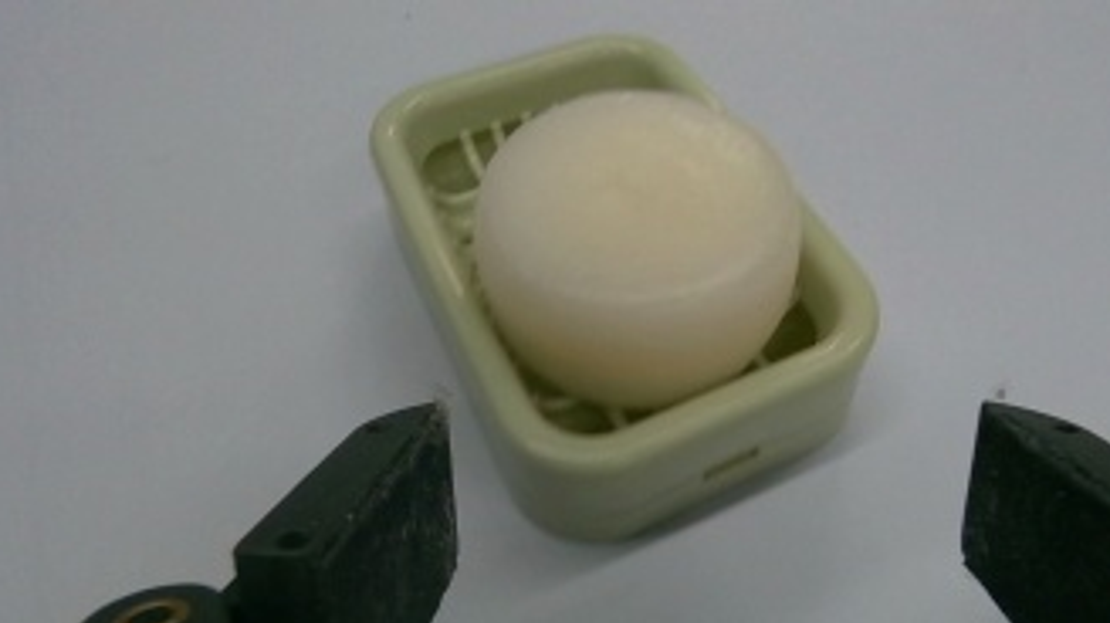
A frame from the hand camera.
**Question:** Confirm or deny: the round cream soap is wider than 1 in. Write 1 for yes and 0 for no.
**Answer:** 1

